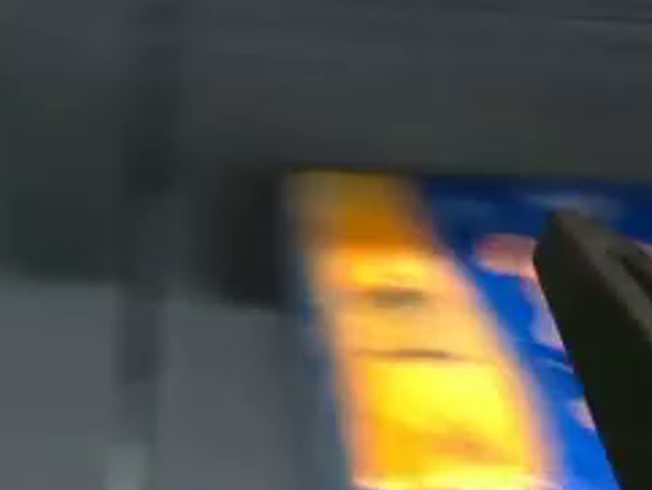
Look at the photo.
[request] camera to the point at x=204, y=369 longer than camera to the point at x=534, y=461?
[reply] yes
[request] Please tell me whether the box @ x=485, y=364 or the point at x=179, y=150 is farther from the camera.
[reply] Looks like the point at x=179, y=150.
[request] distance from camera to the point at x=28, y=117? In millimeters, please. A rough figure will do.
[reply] Estimated at 443 mm.
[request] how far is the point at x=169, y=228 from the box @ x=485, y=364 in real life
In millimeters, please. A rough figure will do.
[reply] Roughly 160 mm in a straight line.
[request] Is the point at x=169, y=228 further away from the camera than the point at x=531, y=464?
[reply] yes
